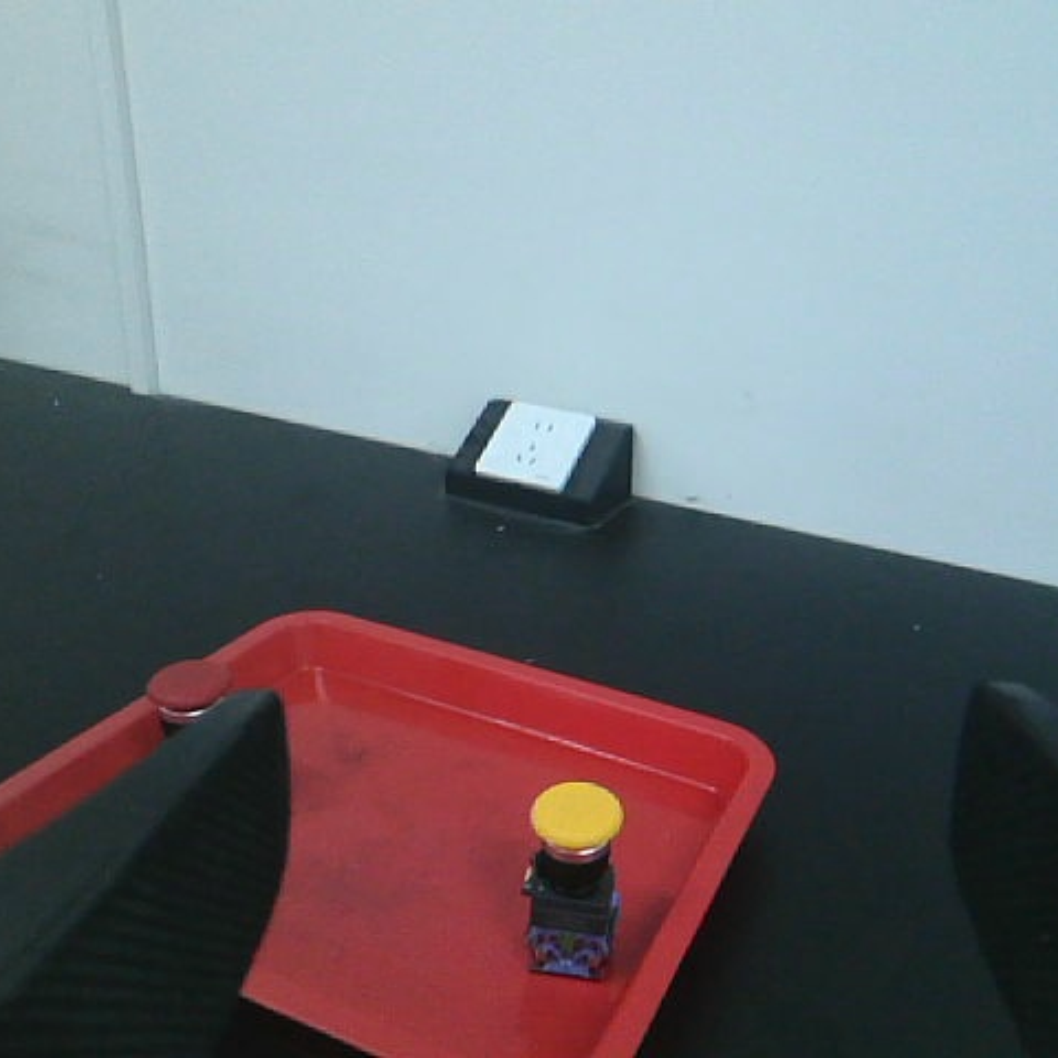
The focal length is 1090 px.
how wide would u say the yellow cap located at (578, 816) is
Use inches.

Around 1.5 inches, I'd say.

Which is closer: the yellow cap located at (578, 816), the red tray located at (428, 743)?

Should be the yellow cap.

